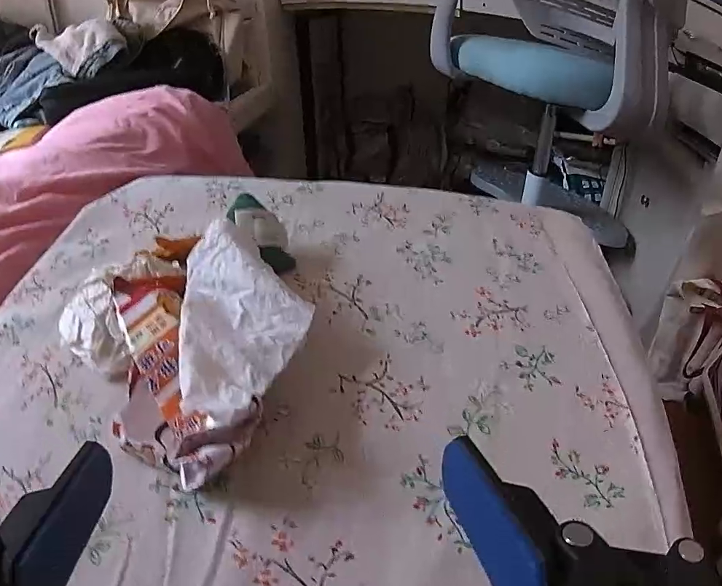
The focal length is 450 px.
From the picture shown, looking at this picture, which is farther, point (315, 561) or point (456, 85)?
point (456, 85)

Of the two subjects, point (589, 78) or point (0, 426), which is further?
point (589, 78)

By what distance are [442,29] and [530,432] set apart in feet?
2.163

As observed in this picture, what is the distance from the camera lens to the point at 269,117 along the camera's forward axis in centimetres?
97.9

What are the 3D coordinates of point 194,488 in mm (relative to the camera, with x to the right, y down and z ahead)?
(-74, 90, 183)

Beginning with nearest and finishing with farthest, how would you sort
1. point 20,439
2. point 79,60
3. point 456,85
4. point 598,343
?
point 20,439 < point 598,343 < point 79,60 < point 456,85

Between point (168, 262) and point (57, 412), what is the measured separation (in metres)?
0.147

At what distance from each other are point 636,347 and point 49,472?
1.275 feet

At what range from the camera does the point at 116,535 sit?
0.168 m

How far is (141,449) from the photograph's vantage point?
0.197 m

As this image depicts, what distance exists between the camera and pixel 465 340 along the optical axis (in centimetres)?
28.6

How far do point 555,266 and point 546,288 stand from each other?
35 mm

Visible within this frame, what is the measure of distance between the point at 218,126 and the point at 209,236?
1.337 feet

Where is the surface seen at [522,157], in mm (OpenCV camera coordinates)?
(488, -398, 1227)

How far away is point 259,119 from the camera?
91.9 centimetres

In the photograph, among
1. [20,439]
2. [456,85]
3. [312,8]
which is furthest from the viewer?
[456,85]

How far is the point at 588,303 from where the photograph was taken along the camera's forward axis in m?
0.316

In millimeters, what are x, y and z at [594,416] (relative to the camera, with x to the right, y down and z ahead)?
(143, 69, 237)

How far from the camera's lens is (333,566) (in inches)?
6.72

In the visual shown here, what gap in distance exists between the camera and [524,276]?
340 mm

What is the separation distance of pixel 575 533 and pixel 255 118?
0.956 m

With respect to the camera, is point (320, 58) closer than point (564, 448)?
No

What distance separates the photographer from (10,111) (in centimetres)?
66.1
